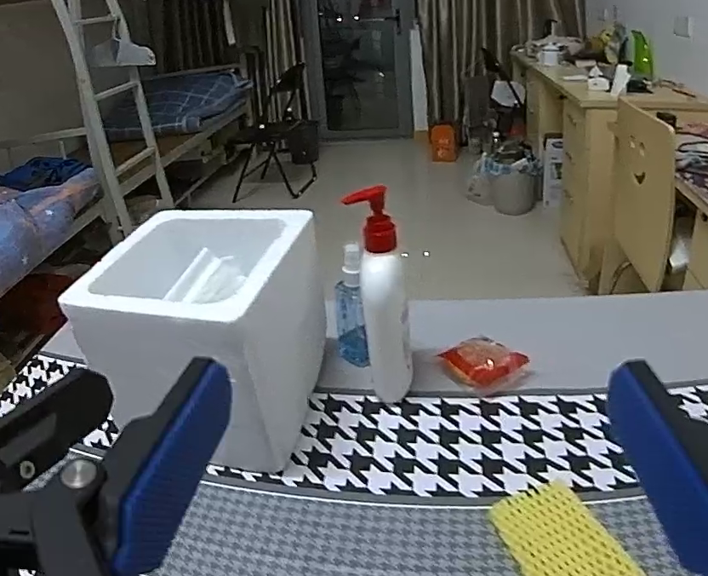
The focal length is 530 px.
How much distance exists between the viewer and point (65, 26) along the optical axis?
1525mm

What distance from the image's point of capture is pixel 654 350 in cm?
48.2

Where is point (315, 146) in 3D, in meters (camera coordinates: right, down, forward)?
(-0.283, -0.982, 3.583)

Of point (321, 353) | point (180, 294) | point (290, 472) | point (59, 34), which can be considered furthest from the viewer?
point (59, 34)

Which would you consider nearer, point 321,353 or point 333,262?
point 321,353

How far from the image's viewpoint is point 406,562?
0.334 meters

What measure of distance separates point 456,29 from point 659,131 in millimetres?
2837

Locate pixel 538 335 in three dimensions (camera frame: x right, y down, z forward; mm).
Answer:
(196, 54, 538)

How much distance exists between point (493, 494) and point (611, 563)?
111 millimetres

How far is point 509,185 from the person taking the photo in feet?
8.185

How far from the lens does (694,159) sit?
3.086 ft

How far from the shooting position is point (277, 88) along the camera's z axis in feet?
8.914

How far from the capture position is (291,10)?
3.459 m

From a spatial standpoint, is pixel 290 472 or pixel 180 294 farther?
pixel 180 294

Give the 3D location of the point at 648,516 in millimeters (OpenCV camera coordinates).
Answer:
(213, 182, 323)

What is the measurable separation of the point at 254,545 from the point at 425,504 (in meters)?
0.134

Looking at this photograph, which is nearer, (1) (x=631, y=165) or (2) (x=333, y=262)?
(1) (x=631, y=165)

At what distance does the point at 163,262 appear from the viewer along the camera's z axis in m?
0.497

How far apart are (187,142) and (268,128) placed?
56.1 cm

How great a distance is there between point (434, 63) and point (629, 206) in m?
2.698

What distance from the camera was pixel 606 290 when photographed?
5.026 ft

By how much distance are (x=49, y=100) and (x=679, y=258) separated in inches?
130.59

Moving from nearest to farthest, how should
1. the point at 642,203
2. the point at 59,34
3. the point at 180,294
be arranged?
the point at 180,294, the point at 642,203, the point at 59,34
